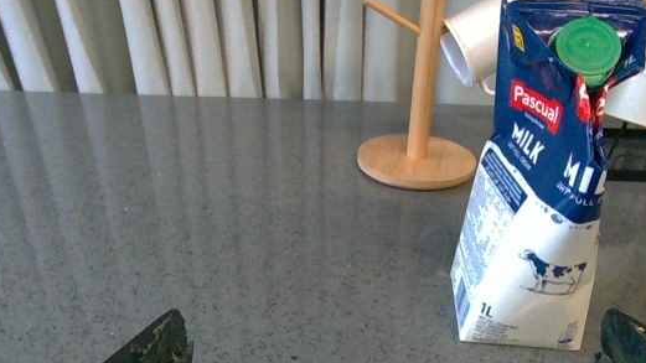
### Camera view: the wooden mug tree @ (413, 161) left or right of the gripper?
right

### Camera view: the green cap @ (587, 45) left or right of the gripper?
right

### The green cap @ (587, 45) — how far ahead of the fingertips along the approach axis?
163 mm

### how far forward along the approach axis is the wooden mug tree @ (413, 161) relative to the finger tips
402 mm

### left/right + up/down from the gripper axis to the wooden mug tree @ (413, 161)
68 mm right and 145 mm down

